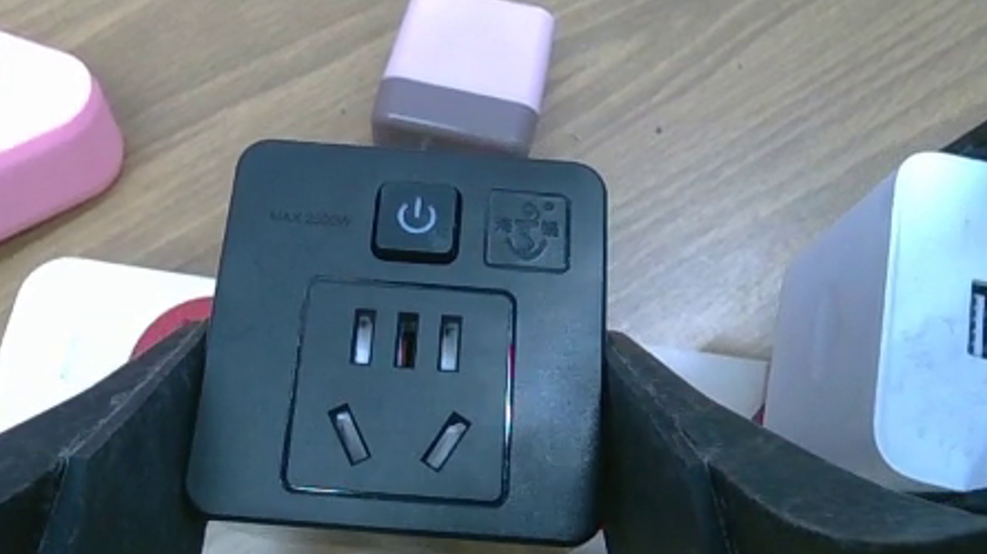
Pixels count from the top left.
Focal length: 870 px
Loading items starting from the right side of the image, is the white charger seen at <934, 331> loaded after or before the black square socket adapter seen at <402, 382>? before
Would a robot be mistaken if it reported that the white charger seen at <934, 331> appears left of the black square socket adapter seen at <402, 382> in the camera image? yes
